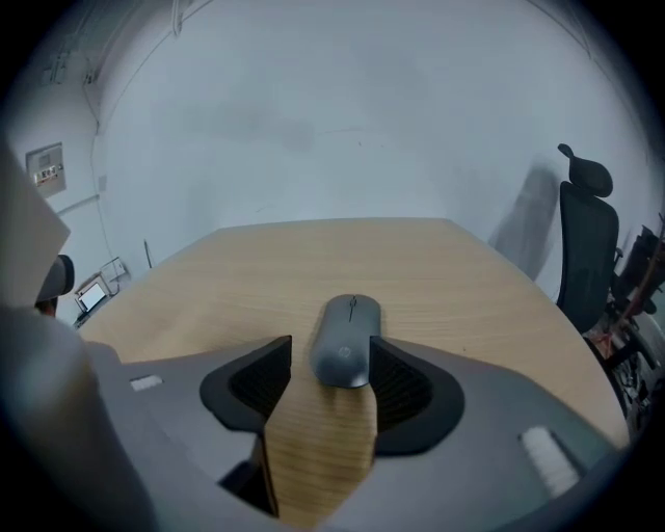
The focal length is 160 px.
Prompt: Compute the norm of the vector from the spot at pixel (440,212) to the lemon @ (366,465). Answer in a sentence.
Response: No lemon in view, so I can't say.

Prompt: How distant is the spot at pixel (414,166) from the spot at pixel (313,120)? Answer in a sentence.
Response: My estimate is 37 centimetres.

Prompt: For this image, determine the depth of the computer mouse. Answer in a sentence.
Response: The computer mouse sits about 13 centimetres away.

Prompt: Please tell me the depth of the spot at pixel (426,183) as seen from the camera. Answer in a sentence.
Response: The camera is 46 centimetres from the spot at pixel (426,183).

